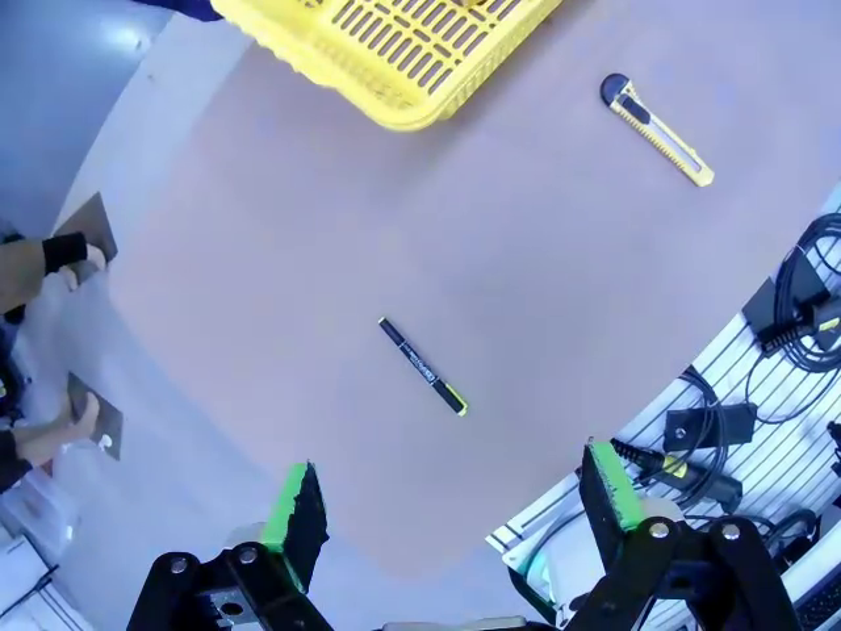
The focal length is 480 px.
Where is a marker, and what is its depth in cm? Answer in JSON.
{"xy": [448, 393], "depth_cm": 49.7}
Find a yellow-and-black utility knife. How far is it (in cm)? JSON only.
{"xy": [620, 97], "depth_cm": 39.7}
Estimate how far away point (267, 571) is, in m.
0.09
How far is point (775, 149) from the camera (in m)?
0.38
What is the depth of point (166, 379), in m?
1.60
